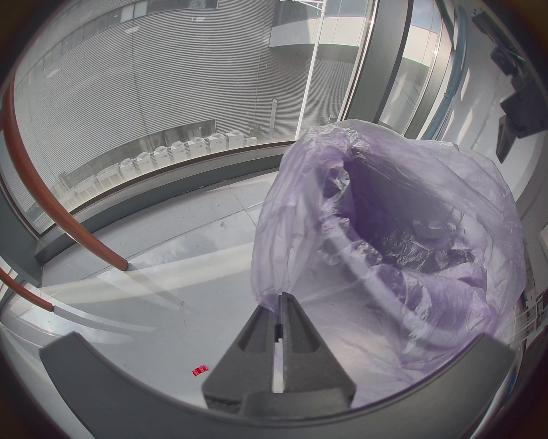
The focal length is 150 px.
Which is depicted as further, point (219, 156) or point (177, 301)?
point (219, 156)

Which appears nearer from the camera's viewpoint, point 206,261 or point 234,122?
point 206,261

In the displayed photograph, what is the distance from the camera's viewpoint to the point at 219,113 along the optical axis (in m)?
0.353

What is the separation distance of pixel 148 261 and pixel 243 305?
0.718ft

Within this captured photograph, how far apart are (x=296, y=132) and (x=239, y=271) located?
563mm

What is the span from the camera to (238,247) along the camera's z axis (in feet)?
0.999

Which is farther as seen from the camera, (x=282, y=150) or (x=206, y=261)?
(x=282, y=150)

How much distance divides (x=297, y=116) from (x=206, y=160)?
383 mm

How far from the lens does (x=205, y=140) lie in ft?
1.264

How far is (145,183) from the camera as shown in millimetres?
316

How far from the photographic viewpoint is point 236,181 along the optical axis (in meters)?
0.439

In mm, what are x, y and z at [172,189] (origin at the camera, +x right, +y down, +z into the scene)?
(-266, -81, 342)

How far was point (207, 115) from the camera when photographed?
13.23 inches

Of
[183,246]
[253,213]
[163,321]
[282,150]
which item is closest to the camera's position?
[163,321]

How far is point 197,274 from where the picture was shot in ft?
0.830

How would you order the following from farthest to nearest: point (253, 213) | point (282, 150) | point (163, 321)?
point (282, 150) > point (253, 213) > point (163, 321)

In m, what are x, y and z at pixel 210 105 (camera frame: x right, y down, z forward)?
(-0.171, -0.312, 0.322)

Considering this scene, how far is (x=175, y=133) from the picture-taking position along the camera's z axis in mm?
317

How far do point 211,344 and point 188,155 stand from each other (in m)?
0.467

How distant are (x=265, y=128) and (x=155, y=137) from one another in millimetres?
346

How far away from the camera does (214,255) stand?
283 mm

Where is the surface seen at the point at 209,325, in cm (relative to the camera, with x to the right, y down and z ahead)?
(-10.5, 17.4, 20.1)

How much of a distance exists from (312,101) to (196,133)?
45.3 centimetres
